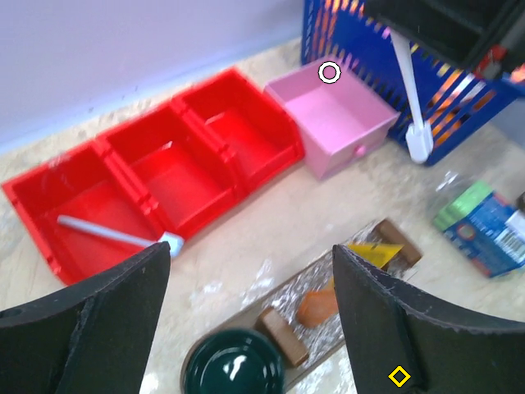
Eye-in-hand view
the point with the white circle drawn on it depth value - 58.4 cm
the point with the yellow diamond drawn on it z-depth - 7.6 cm
